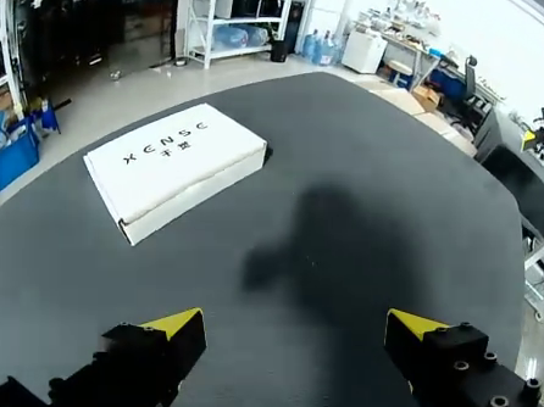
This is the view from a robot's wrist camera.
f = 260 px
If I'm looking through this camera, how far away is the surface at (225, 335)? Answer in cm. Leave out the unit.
19.2
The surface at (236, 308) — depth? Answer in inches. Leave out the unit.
8.3
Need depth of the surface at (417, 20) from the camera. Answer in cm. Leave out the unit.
313.3
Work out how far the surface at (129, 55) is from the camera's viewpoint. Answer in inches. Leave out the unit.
105.1
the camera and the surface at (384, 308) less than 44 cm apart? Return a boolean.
true
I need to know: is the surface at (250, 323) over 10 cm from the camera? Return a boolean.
true
